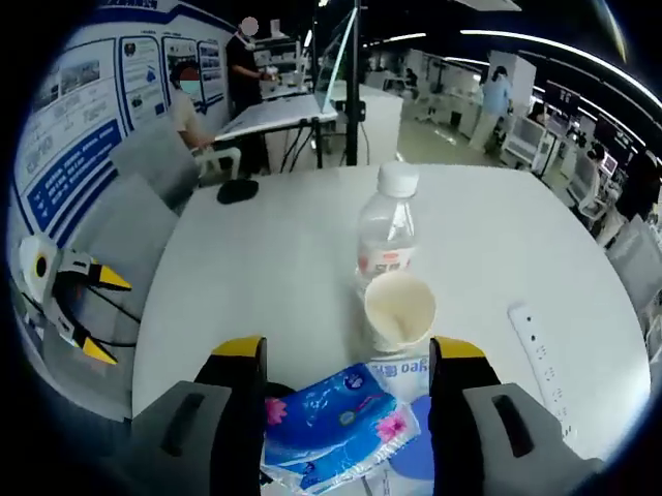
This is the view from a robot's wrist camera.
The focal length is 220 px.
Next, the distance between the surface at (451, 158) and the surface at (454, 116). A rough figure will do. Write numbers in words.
Two hundred six centimetres.

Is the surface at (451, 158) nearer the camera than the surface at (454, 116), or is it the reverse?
The surface at (451, 158).

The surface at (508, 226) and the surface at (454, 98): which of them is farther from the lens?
The surface at (454, 98).

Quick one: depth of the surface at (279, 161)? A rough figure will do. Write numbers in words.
One hundred seventy-nine centimetres.

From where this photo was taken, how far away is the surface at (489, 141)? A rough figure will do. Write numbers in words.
Two hundred sixty-two centimetres.

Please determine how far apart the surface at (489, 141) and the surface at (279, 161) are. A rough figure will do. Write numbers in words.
Three hundred ten centimetres.

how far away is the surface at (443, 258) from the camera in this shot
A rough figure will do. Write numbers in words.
Thirty-three centimetres.

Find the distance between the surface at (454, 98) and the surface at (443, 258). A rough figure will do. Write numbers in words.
Four hundred sixty-nine centimetres.

